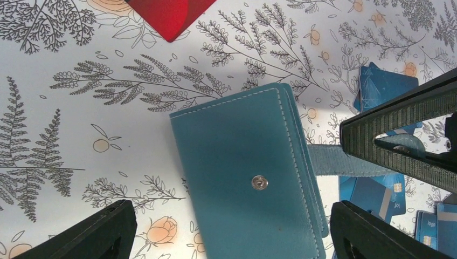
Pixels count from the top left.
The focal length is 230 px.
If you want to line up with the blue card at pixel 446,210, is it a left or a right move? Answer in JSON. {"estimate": "right"}
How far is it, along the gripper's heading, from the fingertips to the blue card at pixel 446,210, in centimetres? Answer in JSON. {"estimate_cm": 11.9}
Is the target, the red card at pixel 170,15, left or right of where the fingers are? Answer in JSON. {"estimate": "left"}
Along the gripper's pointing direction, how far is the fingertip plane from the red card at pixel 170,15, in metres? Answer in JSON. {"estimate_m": 0.105}
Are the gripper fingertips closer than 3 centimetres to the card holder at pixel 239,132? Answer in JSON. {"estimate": false}
